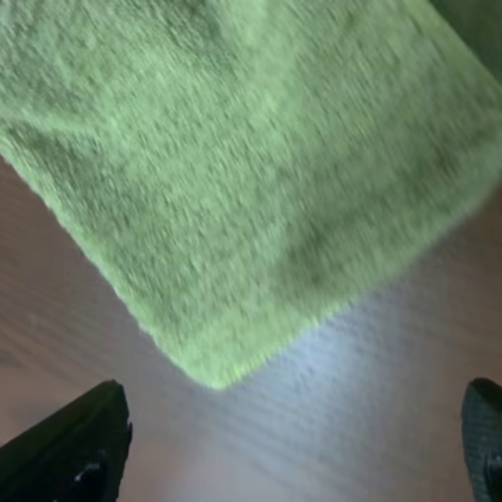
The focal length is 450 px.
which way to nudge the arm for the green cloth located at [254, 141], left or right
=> From what I can see, left.
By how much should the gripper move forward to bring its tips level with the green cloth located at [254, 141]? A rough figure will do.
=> Around 0.06 m to go.
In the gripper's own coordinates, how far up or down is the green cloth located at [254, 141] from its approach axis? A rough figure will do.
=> You'd move 0.04 m up.
